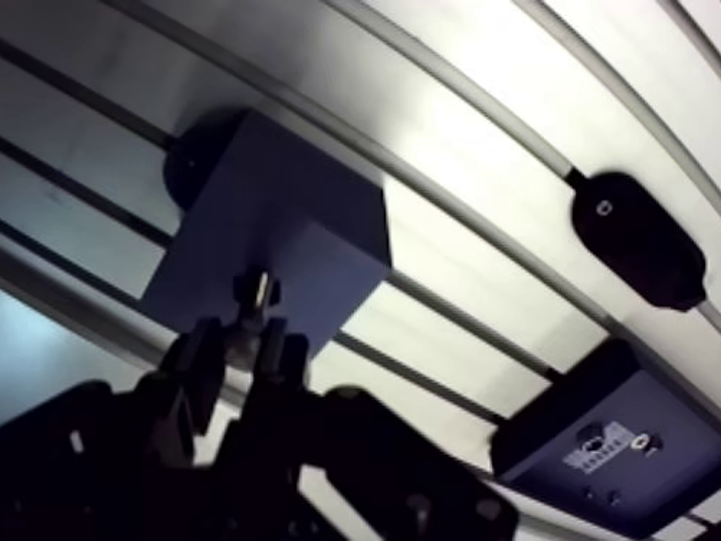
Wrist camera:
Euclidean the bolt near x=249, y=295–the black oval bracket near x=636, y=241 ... 18.2 cm
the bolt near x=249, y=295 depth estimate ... 19.4 cm
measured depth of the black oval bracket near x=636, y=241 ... 24.4 cm
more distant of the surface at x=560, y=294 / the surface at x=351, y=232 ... the surface at x=560, y=294
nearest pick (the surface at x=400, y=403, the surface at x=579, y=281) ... the surface at x=579, y=281
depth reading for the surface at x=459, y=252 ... 28.2 cm
